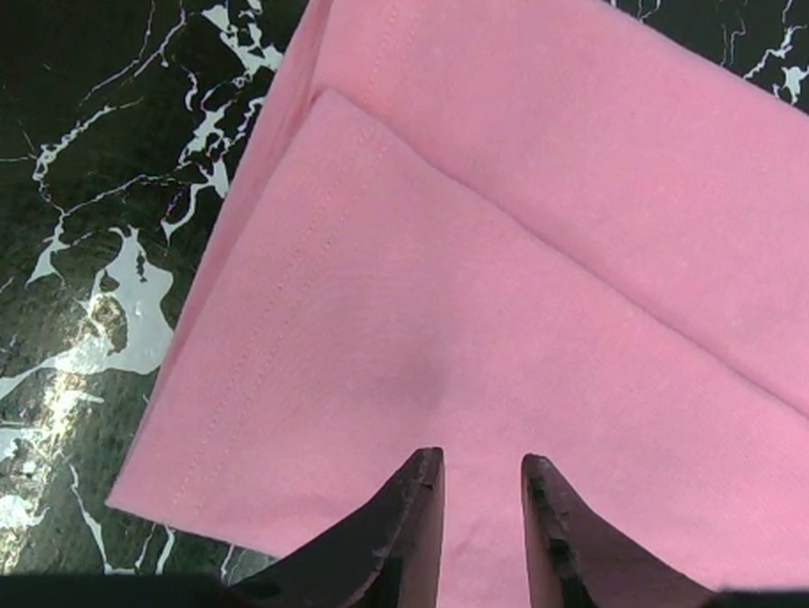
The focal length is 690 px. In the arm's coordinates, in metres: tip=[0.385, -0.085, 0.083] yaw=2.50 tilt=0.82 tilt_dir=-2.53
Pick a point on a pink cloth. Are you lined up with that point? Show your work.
Pink cloth: at (543, 235)
Where the gripper would land if lowered vertically: (417, 428)
Gap right in the image ≈ 0.040 m
Gap up in the image ≈ 0.060 m
Image right, in the arm's axes = (cos(yaw), sin(yaw)) = (cos(2.50), sin(2.50)) = (-0.801, 0.598)
Image up, in the arm's axes = (-sin(yaw), cos(yaw)) = (-0.598, -0.801)
Move = gap right × image right + gap up × image up = 0.040 × (-0.801, 0.598) + 0.060 × (-0.598, -0.801) = (-0.068, -0.024) m
Target = tip + move = (0.385, -0.085) + (-0.068, -0.024) = (0.317, -0.109) m
Length of the move = √((-0.068)² + (-0.024)²) = 0.072 m
Lined up (within 0.02 m)? 0.072 ≥ 0.02, so no
